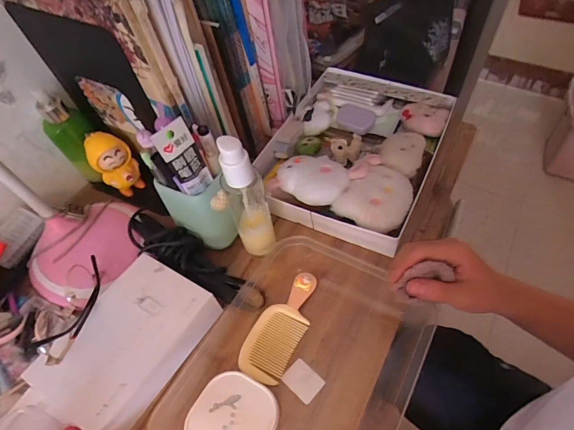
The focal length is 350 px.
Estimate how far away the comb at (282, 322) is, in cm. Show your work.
Edges: (309, 272), (253, 378)
Physical span ≈ 13.8 cm
Span in pixels = √((309 - 253)² + (378 - 272)²) = 120 px
Distance = focal length · physical span / span in pixels = 350 · 13.8 / 120 = 40.2 cm
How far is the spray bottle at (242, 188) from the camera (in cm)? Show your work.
Edges: (224, 135), (266, 254)
Physical span ≈ 14.1 cm
Span in pixels = √((266 - 224)² + (254 - 135)²) = 126 px
Distance = focal length · physical span / span in pixels = 350 · 14.1 / 126 = 39.2 cm
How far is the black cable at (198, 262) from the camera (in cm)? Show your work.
Edges: (130, 220), (264, 306)
Physical span ≈ 19.3 cm
Span in pixels = √((264 - 130)² + (306 - 220)²) = 159 px
Distance = focal length · physical span / span in pixels = 350 · 19.3 / 159 = 42.5 cm
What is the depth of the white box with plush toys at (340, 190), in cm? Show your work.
Edges: (374, 77), (318, 231)
Physical span ≈ 24.6 cm
Span in pixels = √((374 - 318)² + (231 - 77)²) = 164 px
Distance = focal length · physical span / span in pixels = 350 · 24.6 / 164 = 52.5 cm
